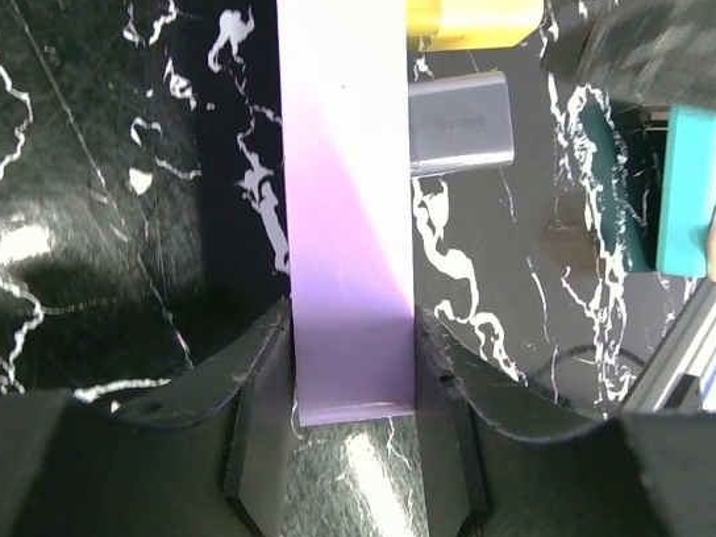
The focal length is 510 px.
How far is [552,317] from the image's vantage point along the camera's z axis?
28.9 centimetres

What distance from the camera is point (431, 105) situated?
0.146 meters

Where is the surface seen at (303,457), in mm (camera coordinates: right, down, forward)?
(-19, 67, 183)

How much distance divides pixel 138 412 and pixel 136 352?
7.8cm

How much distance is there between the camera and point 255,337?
0.113 m

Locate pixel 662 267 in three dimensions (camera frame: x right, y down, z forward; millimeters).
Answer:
(225, -1, 374)

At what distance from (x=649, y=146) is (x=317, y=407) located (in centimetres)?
34.5

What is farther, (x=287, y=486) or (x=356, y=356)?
(x=287, y=486)

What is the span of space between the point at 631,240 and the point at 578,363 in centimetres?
10.4

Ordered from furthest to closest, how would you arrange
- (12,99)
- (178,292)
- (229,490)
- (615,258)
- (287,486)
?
1. (615,258)
2. (287,486)
3. (178,292)
4. (12,99)
5. (229,490)

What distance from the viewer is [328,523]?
0.631 feet

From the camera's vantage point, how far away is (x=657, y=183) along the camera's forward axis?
0.378 metres

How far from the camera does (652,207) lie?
375 mm

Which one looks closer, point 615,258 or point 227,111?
point 227,111

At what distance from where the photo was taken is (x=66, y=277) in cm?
13.1

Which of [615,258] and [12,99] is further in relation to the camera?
[615,258]

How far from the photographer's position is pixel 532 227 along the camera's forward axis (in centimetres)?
27.0

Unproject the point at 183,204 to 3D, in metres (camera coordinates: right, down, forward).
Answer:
(-0.051, -0.019, 0.149)

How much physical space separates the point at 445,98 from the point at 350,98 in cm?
3.8

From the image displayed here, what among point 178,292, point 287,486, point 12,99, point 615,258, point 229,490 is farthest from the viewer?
point 615,258

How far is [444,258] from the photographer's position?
0.740ft

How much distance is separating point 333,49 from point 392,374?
0.081 meters

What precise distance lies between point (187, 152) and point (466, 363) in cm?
10.1
